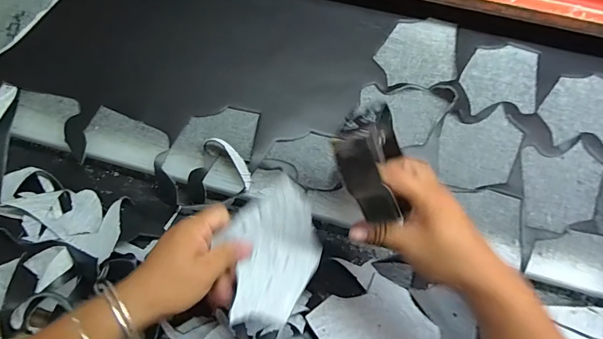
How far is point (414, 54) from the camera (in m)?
0.543
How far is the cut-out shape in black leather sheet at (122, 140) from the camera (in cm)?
48.2
